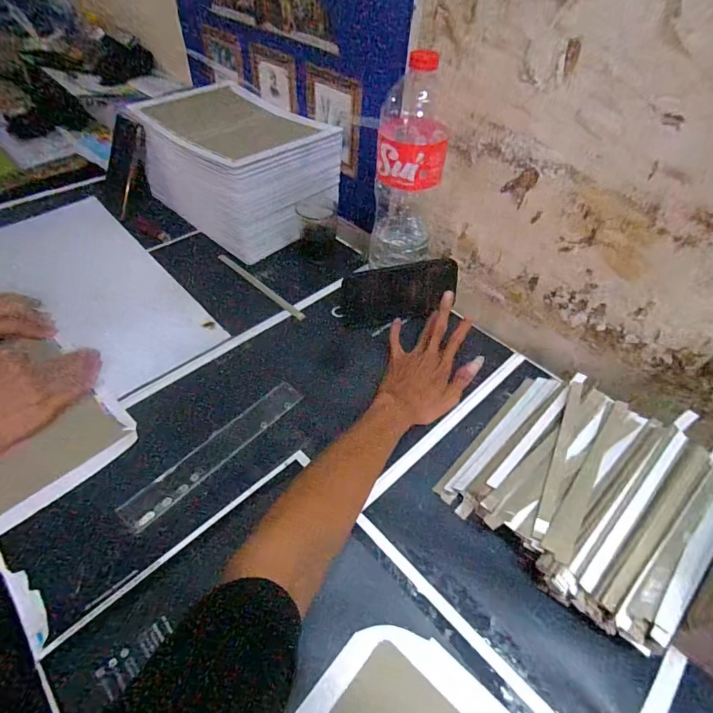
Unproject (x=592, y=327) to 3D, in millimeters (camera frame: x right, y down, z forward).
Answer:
(321, -40, 575)

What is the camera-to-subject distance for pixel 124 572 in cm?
39.8

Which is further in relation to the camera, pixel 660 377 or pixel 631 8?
pixel 660 377

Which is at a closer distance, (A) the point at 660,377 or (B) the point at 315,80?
(A) the point at 660,377

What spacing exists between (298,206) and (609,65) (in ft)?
1.41

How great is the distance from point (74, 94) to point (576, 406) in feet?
3.44

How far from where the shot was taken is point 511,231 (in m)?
0.59

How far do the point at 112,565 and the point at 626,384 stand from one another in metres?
0.65

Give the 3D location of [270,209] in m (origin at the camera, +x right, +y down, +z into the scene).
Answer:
(-0.133, -0.226, 0.651)

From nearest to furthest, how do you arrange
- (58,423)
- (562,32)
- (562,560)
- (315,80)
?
(562,560), (562,32), (58,423), (315,80)

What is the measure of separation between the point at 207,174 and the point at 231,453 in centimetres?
43.6

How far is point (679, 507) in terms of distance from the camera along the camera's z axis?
0.40 metres

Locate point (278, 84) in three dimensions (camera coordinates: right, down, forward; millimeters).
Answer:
(-138, -479, 743)

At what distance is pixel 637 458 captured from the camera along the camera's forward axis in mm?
436

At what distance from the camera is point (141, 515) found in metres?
0.43

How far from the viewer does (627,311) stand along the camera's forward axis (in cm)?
53.3

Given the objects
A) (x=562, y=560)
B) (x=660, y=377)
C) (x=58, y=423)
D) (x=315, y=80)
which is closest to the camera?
(x=562, y=560)

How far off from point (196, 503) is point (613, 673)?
410 millimetres

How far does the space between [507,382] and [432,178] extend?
0.28 meters

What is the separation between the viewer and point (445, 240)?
66.7 centimetres

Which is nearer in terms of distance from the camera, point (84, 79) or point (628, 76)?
point (628, 76)

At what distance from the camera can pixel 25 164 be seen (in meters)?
0.75

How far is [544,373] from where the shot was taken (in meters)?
0.58
